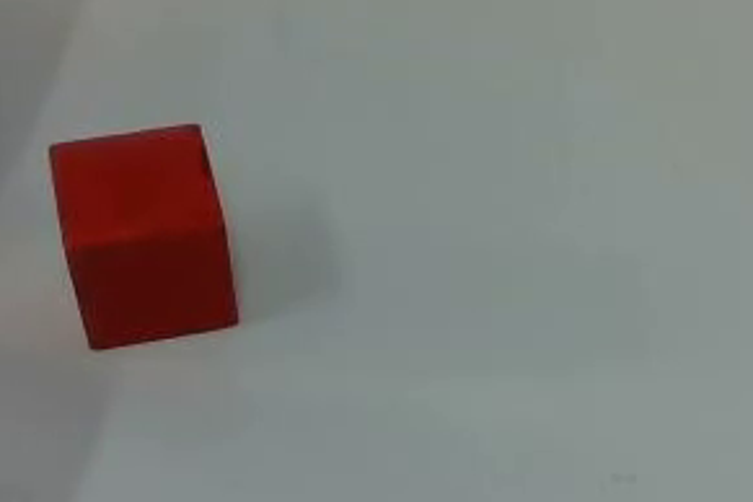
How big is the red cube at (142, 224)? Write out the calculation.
Physical size: about 6.6 cm
Edges: (126, 134), (162, 338)
Size in pixels = sqrt((162 - 126)^2 + (338 - 134)^2) = 207 px
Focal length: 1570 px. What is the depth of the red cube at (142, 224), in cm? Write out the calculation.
Distance from the camera = focal length * physical size / size in pixels = 1570 * 6.6 / 207 = 50.1 cm
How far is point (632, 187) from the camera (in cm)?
57.2
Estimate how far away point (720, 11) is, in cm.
64.2
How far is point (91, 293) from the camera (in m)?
0.498
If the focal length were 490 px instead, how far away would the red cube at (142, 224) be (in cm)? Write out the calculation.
Distance from the camera = focal length * physical size / size in pixels = 490 * 6.6 / 207 = 15.6 cm
